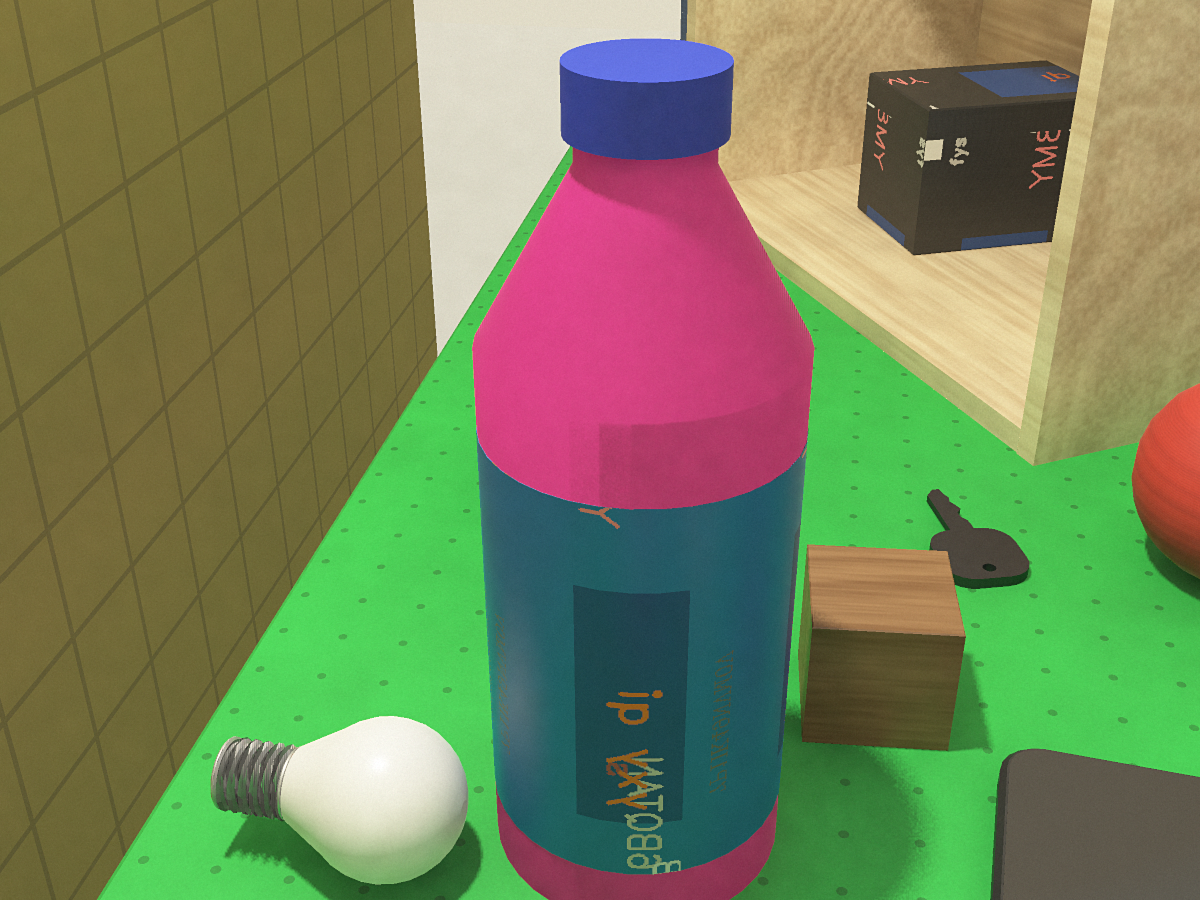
<question>Tell me if the bottle at (641, 498) is farther away than the point at (262, 531).</question>
<answer>No</answer>
<question>please estimate depth for the key at (976, 549)
Reply in plain English.</question>
<answer>The photo places the key at (976, 549) at a depth of 41.7 cm.</answer>
<question>Quick one: the bulb at (354, 794) or the box at (966, 154), which is farther out from the camera? Reply in plain English.</question>
<answer>Checking the box at (966, 154) against the bulb at (354, 794), the farther from the camera turns out to be the box.</answer>
<question>Find the real distance, not the image one, between the bulb at (354, 794) and the point at (810, 605). Reply in plain English.</question>
<answer>The distance separating the bulb at (354, 794) and the point at (810, 605) is roughly 11.9 cm.</answer>
<question>Could you check which is nearer to the camera, the point at (535, 318) or the point at (274, 416)? Reply in plain English.</question>
<answer>In the depth comparison of the point at (535, 318) and the point at (274, 416), the closer one is the point at (535, 318).</answer>
<question>whats closer to the camera the point at (653, 402) or the point at (810, 605)
Reply in plain English.</question>
<answer>Weighing the point at (653, 402) against the point at (810, 605) for camera distance, the nearer is the point at (653, 402).</answer>
<question>What's the camera's distance to the point at (368, 78)? Reply in plain English.</question>
<answer>The point at (368, 78) appears at a camera distance of 72.9 cm.</answer>
<question>how far away is the point at (1149, 251) from the camera in this shot
Reply in plain English.</question>
<answer>From where the picture was taken, the point at (1149, 251) is about 44.1 cm away.</answer>
